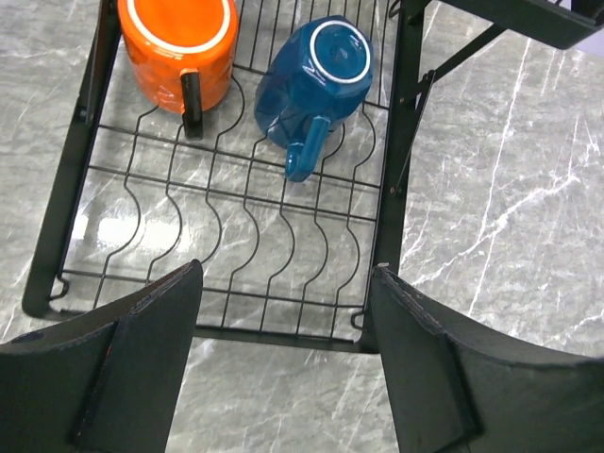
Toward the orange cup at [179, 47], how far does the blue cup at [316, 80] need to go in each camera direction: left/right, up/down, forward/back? 9.6 cm left, 2.3 cm up, 0.2 cm back
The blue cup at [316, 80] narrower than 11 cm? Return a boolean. True
